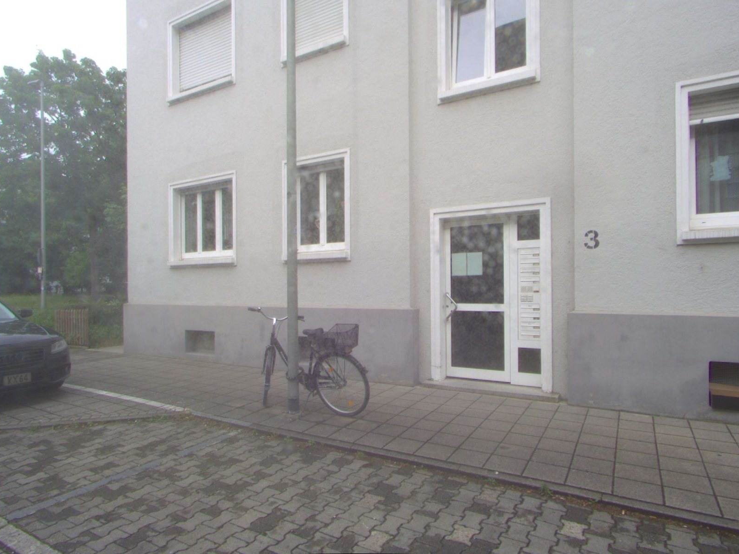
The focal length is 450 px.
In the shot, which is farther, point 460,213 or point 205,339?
point 205,339

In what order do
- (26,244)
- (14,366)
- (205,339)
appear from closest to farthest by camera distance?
(14,366)
(205,339)
(26,244)

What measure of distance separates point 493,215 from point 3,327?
6354 millimetres

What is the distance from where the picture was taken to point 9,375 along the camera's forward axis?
5.13 m

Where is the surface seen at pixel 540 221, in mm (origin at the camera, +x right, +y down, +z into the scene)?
(2072, -640, 5564)

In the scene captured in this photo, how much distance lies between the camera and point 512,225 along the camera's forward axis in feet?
19.5

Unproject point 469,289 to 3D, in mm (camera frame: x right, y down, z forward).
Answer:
(1359, 164, 6180)

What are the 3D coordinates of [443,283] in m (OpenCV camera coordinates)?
(1.02, 0.08, 6.27)

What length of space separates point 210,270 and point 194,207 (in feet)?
5.87

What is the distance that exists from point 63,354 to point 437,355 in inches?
194

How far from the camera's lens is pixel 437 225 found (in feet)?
20.5

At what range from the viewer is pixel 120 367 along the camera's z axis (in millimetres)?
7676

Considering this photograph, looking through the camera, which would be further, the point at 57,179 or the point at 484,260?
the point at 57,179

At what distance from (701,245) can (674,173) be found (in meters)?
0.76

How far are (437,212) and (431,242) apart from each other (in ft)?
1.29

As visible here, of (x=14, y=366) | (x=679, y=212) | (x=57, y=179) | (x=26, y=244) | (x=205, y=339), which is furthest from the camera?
(x=26, y=244)

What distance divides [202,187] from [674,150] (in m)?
7.45

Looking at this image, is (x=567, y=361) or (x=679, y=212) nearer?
(x=679, y=212)

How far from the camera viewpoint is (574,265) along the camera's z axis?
538 centimetres

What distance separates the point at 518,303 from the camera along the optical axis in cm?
589

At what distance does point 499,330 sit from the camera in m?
5.98

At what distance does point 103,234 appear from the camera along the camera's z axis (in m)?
30.3

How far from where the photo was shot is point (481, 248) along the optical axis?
6126 millimetres
